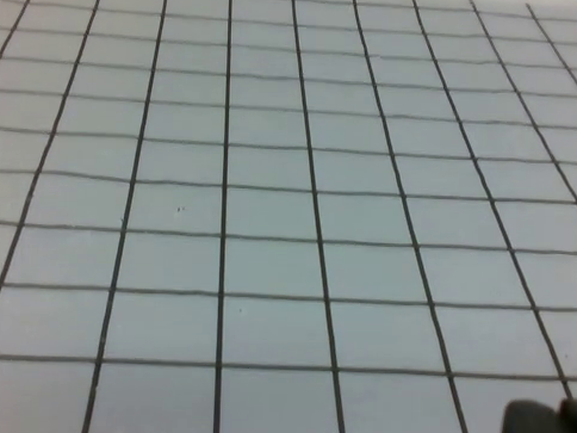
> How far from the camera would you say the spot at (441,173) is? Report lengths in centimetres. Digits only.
43
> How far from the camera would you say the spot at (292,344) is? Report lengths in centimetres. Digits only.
31
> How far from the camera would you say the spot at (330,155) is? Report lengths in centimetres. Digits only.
43
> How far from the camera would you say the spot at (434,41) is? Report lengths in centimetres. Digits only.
55
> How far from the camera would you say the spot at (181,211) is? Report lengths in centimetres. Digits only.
37
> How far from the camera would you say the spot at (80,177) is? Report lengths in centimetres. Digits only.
39
